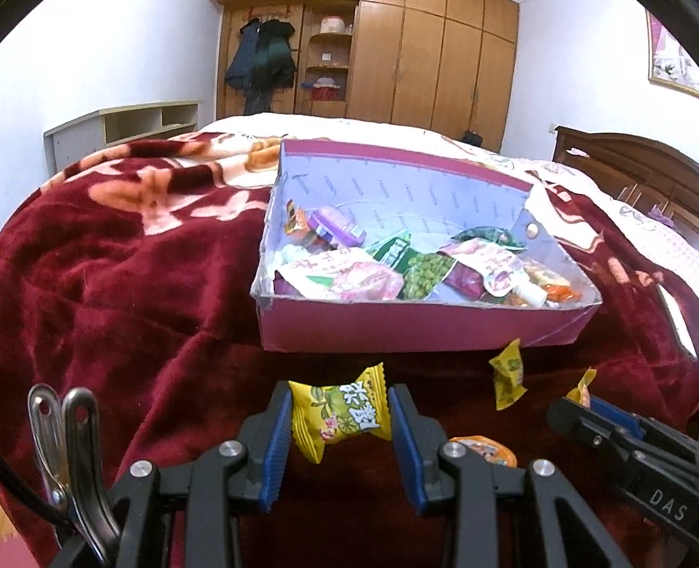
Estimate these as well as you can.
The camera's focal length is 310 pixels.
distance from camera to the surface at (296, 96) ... 278.2 centimetres.
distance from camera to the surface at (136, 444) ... 11.7 centimetres.
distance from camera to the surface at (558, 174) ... 114.0 centimetres.
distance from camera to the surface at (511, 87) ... 231.4 centimetres.
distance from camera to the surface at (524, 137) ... 227.1 centimetres.
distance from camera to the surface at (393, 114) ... 252.5 centimetres.
